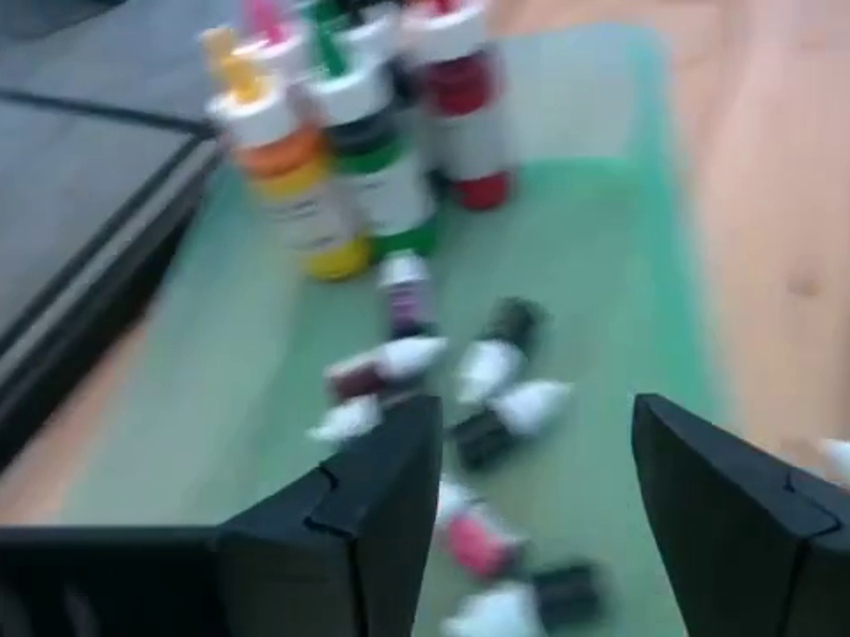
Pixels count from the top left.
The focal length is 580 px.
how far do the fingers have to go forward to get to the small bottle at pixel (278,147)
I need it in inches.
around 5.3 in
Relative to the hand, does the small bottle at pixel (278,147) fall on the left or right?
left
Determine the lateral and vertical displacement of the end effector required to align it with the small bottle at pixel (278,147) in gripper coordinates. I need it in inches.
3.6 in to the left; 1.7 in up
